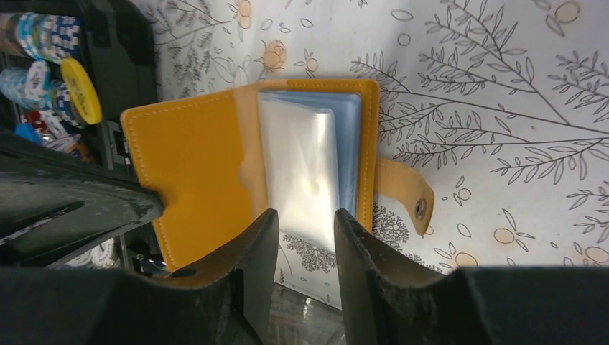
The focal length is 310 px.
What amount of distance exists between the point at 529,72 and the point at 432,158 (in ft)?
0.178

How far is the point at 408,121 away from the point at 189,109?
11.4 cm

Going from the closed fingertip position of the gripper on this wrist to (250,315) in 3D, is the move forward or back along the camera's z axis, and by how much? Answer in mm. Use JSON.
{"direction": "back", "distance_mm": 71}

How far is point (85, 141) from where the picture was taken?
0.272 meters

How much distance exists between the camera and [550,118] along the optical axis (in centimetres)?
12.8

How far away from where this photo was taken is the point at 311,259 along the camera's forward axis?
0.228 metres

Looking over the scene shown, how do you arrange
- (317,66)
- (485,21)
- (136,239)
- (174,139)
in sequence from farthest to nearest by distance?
(136,239)
(317,66)
(174,139)
(485,21)

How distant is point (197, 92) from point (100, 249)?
0.620 feet

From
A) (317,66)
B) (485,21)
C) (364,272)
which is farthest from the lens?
(317,66)

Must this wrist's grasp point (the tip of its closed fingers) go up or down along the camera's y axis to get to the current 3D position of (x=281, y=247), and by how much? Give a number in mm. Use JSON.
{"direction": "down", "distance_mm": 37}

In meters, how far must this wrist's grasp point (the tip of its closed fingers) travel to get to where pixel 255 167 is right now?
0.055

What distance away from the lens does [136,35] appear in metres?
0.246

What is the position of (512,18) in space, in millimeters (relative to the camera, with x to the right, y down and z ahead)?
(84, -65, 126)

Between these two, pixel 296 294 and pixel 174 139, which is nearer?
pixel 174 139

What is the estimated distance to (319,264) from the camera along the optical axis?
225 mm

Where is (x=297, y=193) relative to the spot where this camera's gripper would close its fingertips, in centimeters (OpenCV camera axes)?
(-0.5, -0.8, 3.4)

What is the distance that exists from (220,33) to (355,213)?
0.157 metres

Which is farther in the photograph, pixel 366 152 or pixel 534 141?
pixel 366 152

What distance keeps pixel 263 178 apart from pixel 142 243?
7.06 inches

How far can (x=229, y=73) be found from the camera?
225 mm

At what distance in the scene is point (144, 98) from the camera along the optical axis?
0.266 metres

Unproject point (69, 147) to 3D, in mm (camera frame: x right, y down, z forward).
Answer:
(-197, -23, 254)

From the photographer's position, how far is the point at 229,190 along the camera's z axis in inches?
7.34

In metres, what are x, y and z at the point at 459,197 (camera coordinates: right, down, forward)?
(0.077, 0.011, 0.157)

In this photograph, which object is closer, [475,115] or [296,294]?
[475,115]

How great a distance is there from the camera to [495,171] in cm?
14.5

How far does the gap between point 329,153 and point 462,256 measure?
0.089m
